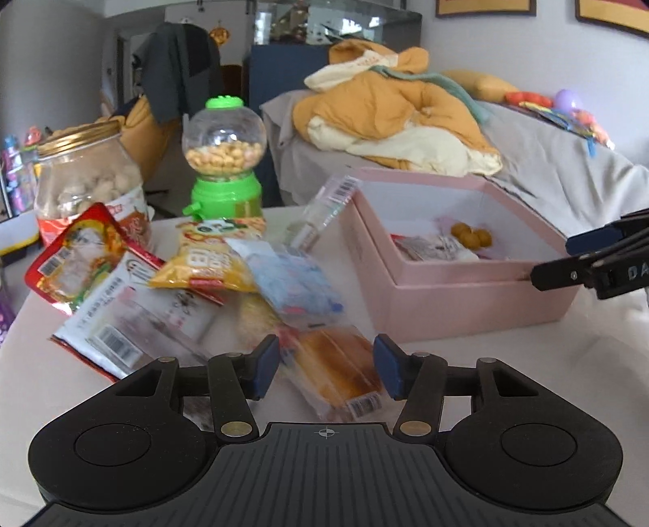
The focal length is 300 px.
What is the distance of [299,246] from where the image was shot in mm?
264

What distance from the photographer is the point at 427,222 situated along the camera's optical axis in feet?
1.210

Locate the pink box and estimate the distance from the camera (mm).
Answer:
(479,300), 190 mm

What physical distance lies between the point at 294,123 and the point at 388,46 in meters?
1.009

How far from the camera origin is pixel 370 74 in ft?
3.037

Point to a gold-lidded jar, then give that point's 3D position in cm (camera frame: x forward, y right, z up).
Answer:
[87,178], at (18.3, -19.4, 7.2)

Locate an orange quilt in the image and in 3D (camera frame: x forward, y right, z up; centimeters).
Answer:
(389, 118), at (85.5, 20.1, 46.6)

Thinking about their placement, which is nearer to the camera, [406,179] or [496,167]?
[406,179]

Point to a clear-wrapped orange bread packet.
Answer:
(338, 370)

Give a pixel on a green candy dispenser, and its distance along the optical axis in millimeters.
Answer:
(222, 162), 256 millimeters

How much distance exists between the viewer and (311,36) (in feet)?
4.159

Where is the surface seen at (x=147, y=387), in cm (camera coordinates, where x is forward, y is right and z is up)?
(7.7, -5.5, -3.8)

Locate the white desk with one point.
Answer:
[506, 357]

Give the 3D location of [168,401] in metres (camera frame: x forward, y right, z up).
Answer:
(0.066, -0.041, -0.035)

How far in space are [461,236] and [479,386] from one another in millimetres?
278

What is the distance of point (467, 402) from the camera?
0.516 ft

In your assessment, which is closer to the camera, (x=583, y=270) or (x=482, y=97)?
(x=583, y=270)

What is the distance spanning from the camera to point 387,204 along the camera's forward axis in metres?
0.348

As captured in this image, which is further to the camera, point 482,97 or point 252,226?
point 482,97

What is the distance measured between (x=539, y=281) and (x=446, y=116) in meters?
0.832

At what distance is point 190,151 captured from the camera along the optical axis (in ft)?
0.822

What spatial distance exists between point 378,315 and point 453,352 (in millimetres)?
62

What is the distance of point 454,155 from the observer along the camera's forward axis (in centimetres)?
75.0
